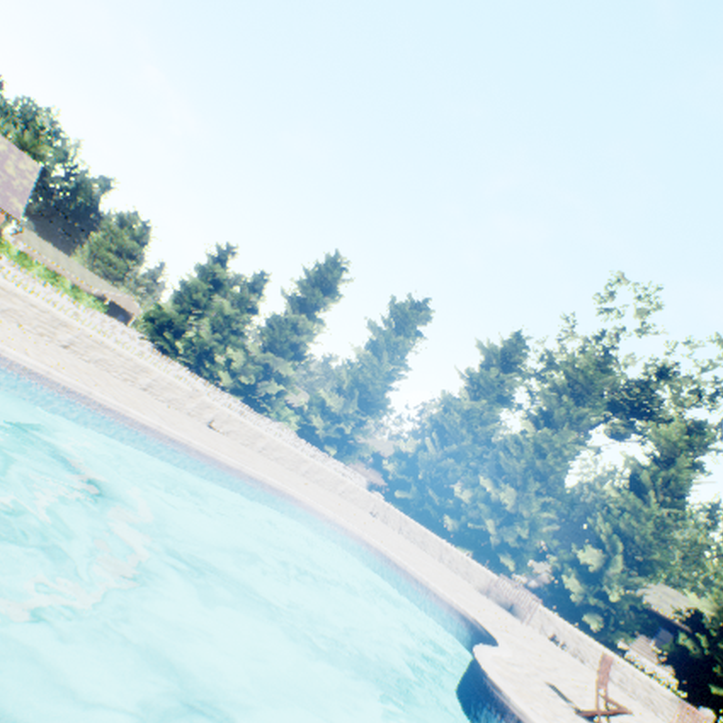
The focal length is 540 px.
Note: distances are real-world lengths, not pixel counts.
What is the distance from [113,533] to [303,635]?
4.96 m

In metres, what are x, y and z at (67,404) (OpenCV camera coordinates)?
(-5.73, 0.90, 11.20)

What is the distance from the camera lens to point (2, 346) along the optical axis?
33.9 feet

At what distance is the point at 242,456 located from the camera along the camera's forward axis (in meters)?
16.4

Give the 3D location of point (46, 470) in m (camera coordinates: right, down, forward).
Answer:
(-6.21, 2.23, 11.26)

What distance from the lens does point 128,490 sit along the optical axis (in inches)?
489

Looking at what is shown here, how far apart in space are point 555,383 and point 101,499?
19.7 m

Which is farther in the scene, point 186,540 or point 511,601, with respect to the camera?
point 511,601

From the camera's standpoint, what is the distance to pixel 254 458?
1795cm

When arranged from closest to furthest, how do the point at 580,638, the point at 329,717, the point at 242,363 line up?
the point at 329,717
the point at 580,638
the point at 242,363

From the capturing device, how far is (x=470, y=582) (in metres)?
20.7

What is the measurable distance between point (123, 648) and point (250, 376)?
29691 mm

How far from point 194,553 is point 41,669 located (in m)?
7.32

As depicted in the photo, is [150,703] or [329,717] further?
[329,717]

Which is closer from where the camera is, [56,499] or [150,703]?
[150,703]

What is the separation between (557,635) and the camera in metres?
17.9

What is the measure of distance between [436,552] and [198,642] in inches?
567

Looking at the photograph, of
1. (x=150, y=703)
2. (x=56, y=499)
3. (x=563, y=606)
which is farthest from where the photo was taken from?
(x=563, y=606)

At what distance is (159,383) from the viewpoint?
17477 millimetres

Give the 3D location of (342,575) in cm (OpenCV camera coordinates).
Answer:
(-49, 622, 1531)

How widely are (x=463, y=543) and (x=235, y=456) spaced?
12.6 m

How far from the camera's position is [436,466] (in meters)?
27.0

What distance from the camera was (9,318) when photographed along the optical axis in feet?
48.1
